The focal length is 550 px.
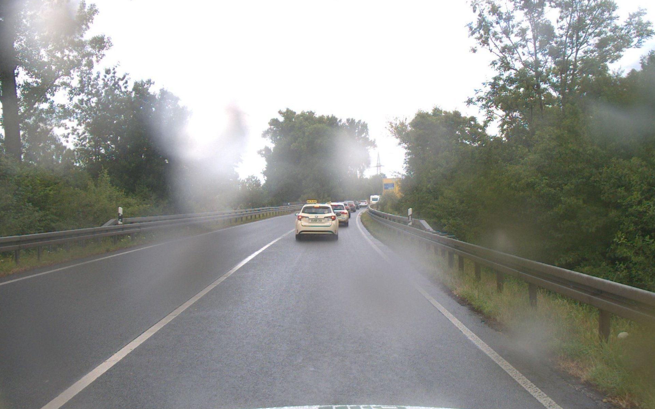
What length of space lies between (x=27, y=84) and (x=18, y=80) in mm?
1257

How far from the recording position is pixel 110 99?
3725cm

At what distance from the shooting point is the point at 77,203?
66.4ft

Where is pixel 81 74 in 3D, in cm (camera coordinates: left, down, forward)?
(1445, -732, 3260)

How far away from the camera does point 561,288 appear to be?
6.59 meters

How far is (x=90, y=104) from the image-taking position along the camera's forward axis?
33352mm

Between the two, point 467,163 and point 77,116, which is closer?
point 467,163

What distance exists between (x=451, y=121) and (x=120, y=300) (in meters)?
28.6

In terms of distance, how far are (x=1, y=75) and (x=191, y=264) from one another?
72.1 feet

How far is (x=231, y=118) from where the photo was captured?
4620 centimetres

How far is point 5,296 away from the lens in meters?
9.04

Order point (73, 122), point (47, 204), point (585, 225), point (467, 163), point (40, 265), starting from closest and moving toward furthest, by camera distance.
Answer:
point (585, 225), point (40, 265), point (47, 204), point (467, 163), point (73, 122)

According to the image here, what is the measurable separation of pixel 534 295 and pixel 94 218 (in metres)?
16.5

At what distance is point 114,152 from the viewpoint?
3384cm

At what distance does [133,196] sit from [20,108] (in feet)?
28.4

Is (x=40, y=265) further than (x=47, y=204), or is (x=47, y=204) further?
(x=47, y=204)

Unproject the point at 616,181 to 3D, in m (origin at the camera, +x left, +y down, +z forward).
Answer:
(-4.69, -0.35, 8.94)

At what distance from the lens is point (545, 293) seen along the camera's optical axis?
28.1 feet

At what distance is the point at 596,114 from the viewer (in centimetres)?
989

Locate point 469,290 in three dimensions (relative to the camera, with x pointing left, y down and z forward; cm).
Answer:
(-228, 131, 884)

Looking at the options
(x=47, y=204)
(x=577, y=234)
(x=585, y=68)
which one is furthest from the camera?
(x=585, y=68)

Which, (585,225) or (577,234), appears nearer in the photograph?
(585,225)

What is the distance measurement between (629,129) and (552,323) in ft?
17.7
